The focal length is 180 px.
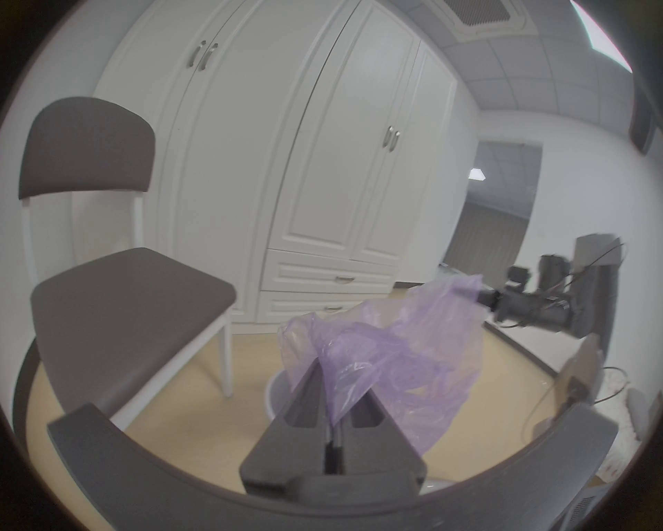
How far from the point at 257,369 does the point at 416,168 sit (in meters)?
1.21

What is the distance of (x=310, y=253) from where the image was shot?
2.460ft

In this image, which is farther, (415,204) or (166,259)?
(415,204)

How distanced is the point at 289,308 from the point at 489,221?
6.82 m

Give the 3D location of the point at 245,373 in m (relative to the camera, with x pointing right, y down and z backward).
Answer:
(-0.333, 0.413, -0.589)

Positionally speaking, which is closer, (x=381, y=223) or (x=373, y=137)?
(x=373, y=137)

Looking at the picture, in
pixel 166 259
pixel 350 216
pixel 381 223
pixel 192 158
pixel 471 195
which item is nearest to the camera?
pixel 166 259

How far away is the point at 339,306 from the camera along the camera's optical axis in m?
0.97

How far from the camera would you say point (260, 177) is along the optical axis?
0.54 metres

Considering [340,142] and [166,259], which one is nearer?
[166,259]

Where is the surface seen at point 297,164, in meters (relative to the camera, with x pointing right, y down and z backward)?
(-0.118, -0.359, -0.574)

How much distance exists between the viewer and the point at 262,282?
70.2 centimetres

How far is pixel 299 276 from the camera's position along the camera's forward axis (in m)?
0.77

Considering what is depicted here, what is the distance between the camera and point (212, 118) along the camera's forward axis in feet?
1.26

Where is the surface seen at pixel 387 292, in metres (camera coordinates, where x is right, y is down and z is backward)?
(0.361, 0.164, -1.112)

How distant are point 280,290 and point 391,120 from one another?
0.91 m

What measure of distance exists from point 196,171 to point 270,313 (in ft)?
2.08

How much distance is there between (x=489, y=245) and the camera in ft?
15.12

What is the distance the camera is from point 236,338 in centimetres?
73.3

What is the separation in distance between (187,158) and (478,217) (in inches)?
283.05

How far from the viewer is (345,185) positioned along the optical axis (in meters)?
0.69

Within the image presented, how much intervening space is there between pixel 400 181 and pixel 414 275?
1.65 metres

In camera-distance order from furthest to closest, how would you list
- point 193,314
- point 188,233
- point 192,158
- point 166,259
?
point 188,233
point 192,158
point 166,259
point 193,314
